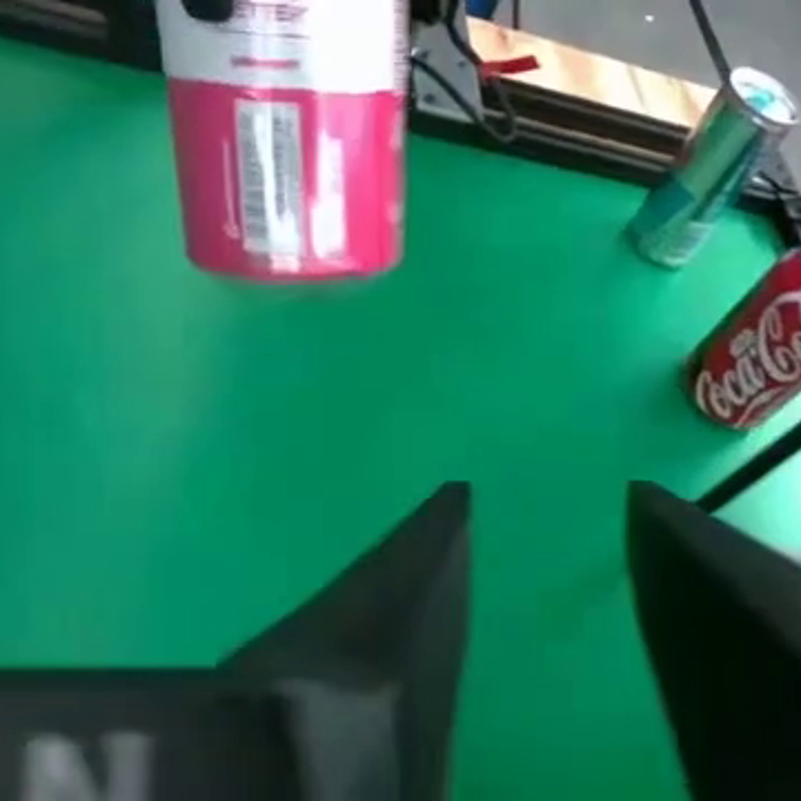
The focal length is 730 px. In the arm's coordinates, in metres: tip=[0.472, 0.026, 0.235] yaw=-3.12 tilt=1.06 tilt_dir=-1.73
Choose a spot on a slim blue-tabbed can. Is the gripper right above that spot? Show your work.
Slim blue-tabbed can: at (750, 119)
Going straight down, the gripper lands at: (344, 790)
Offset right in the picture ≈ 0.180 m
Offset up in the picture ≈ 0.353 m
Picture right, in the arm's axes = (cos(yaw), sin(yaw)) = (cos(-3.12), sin(-3.12)) = (-1.000, -0.022)
Picture up, in the arm's axes = (-sin(yaw), cos(yaw)) = (0.022, -1.000)
Move = offset right * picture right + offset up * picture up = 0.180 * (-1.000, -0.022) + 0.353 * (0.022, -1.000) = (-0.172, -0.357) m
Target = tip + move = (0.472, 0.026) + (-0.172, -0.357) = (0.300, -0.331) m
Distance to move = sqrt((-0.172)^2 + (-0.357)^2) = 0.396 m
Lined up (within 0.02 m)? 0.396 >= 0.02, so no
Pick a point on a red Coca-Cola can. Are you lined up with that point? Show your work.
Red Coca-Cola can: at (799, 321)
Going straight down, the gripper lands at: (344, 790)
Offset right in the picture ≈ 0.197 m
Offset up in the picture ≈ 0.217 m
Picture right, in the arm's axes = (cos(yaw), sin(yaw)) = (cos(-3.12), sin(-3.12)) = (-1.000, -0.022)
Picture up, in the arm's axes = (-sin(yaw), cos(yaw)) = (0.022, -1.000)
Move = offset right * picture right + offset up * picture up = 0.197 * (-1.000, -0.022) + 0.217 * (0.022, -1.000) = (-0.192, -0.221) m
Target = tip + move = (0.472, 0.026) + (-0.192, -0.221) = (0.280, -0.195) m
Distance to move = sqrt((-0.192)^2 + (-0.221)^2) = 0.293 m
Lined up (within 0.02 m)? 0.293 >= 0.02, so no
